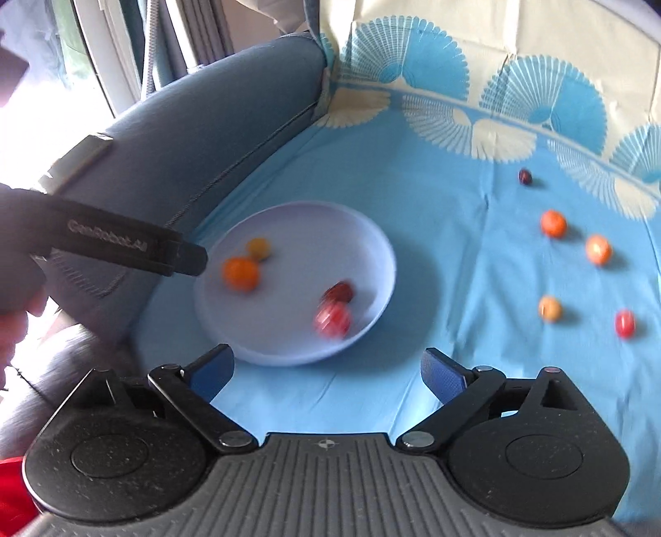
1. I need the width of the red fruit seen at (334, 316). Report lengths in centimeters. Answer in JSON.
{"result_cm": 3.1}
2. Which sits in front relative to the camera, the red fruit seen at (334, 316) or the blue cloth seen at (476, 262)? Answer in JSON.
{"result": "red fruit"}
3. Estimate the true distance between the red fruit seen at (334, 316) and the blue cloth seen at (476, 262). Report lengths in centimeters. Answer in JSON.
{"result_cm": 17.5}
